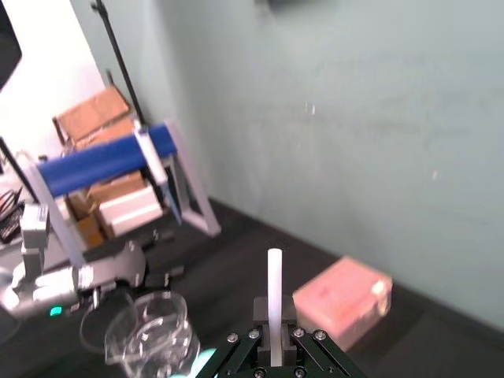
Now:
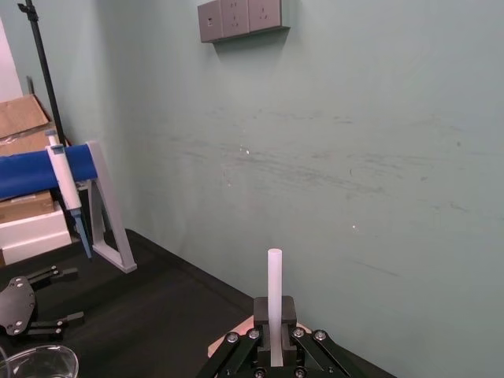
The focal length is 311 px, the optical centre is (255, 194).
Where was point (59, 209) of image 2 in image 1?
[149, 186]
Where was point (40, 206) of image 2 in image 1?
[134, 185]
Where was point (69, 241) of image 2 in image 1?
[161, 212]
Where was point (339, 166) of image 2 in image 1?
[414, 111]
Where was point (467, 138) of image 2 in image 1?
out of view
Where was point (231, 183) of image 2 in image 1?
[300, 143]
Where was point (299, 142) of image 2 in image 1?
[367, 90]
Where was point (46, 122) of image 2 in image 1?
[127, 108]
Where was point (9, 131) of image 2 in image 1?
[100, 122]
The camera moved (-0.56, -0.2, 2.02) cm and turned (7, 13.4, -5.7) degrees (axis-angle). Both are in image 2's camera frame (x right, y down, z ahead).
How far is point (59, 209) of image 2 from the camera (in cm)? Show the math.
Match in image 1: (149, 186)
Lens distortion: small
Without the rotation = (149, 186) rotated by (-7, -13.4, 5.7) degrees = (58, 210)
Parallax in x = 58 − 59 = -1 px, too small to triangulate
Depth ≈ 158.0 cm
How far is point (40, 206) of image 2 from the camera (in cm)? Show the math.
Match in image 1: (134, 185)
Lens distortion: small
Without the rotation = (134, 185) rotated by (-7, -13.4, 5.7) degrees = (40, 207)
Parallax in y = 207 − 206 = 1 px, too small to triangulate
Depth ≈ 153.6 cm
